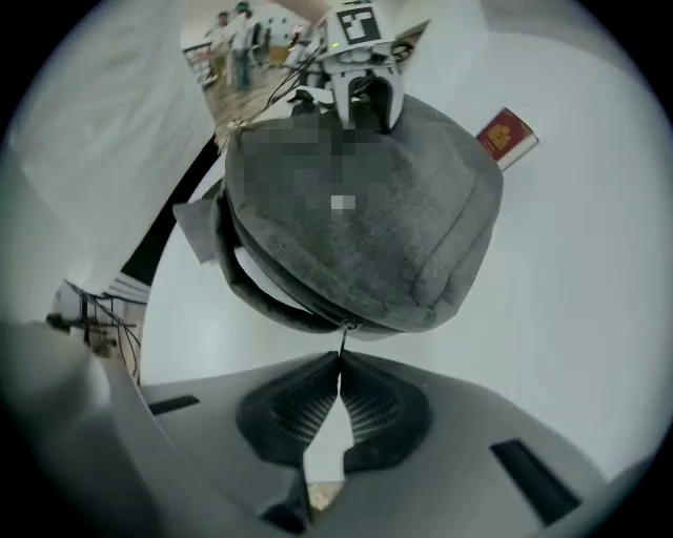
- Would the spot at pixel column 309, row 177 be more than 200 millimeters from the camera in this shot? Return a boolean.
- False
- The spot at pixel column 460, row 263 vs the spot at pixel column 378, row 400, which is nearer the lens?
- The spot at pixel column 378, row 400
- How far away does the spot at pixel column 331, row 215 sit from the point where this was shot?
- Approximately 153 millimeters
